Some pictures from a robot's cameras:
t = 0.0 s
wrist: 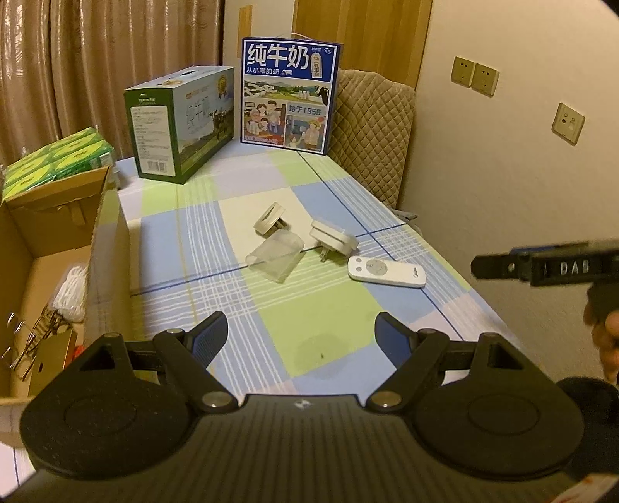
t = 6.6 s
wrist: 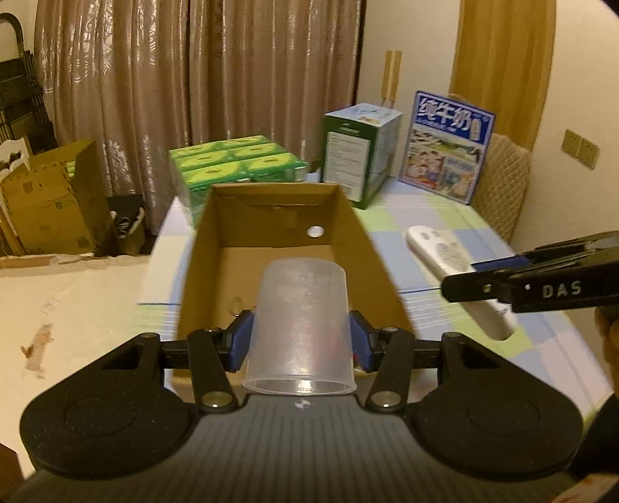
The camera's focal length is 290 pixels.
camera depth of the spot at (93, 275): 76.7 cm.
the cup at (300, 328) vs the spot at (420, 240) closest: The cup at (300, 328).
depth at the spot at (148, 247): 154.1 cm.
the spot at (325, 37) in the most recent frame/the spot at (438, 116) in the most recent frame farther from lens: The spot at (325, 37) in the most recent frame.
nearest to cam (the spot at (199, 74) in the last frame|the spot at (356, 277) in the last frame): The spot at (356, 277) in the last frame.
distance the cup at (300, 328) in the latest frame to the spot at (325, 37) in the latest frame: 154.9 cm.
